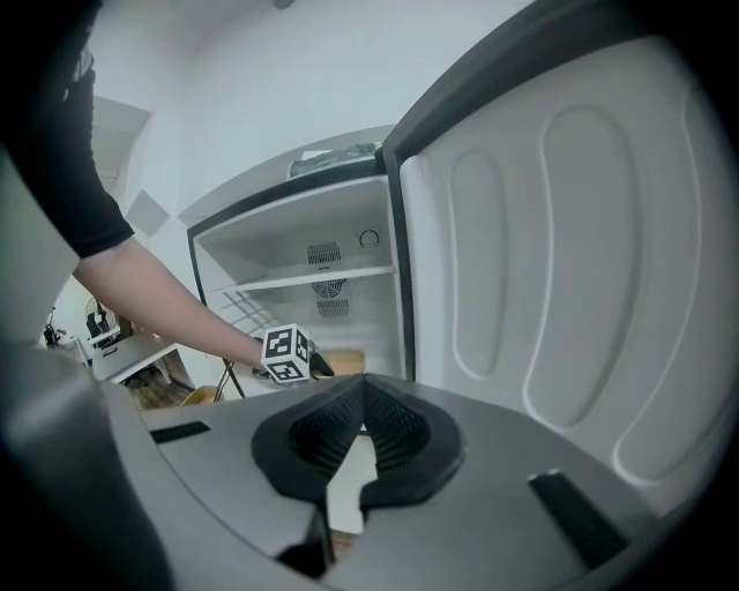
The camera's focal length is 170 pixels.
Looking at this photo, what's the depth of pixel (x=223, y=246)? 12.1 inches
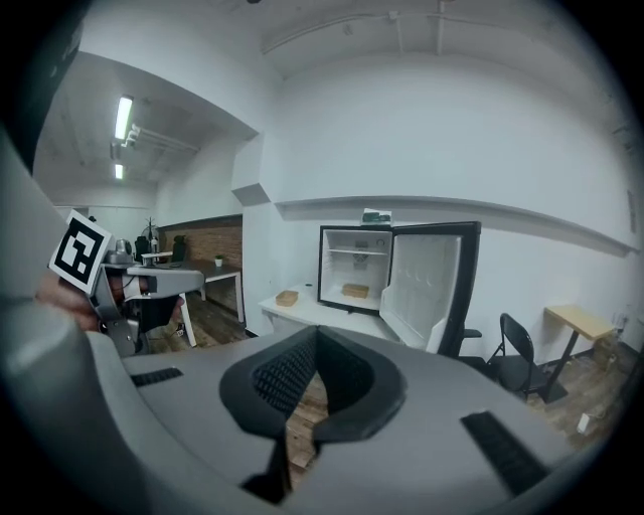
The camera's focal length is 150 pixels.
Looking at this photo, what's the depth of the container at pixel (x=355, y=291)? 36.8 inches
